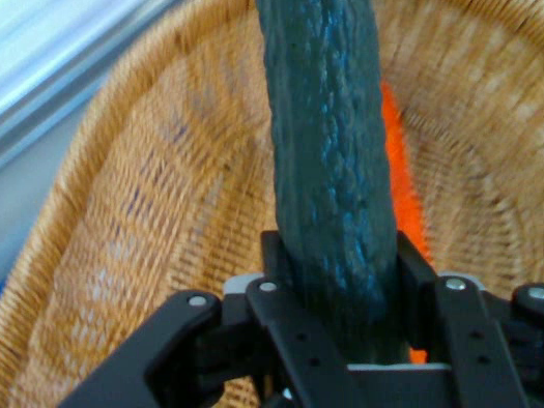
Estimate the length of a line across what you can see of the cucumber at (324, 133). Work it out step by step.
True size ≈ 2.8 cm
Opposite edges: (272, 139), (384, 128)
Apparent size = sqrt((384 - 272)^2 + (139 - 128)^2) = 113 px
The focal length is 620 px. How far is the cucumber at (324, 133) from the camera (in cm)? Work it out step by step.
Depth = focal length * true size / apparent size = 620 * 2.8 / 113 = 15.4 cm
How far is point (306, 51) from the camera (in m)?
0.150
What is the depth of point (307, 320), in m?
0.120
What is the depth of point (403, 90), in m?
0.348
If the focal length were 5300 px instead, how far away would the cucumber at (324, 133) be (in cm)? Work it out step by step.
Depth = focal length * true size / apparent size = 5300 * 2.8 / 113 = 131.3 cm
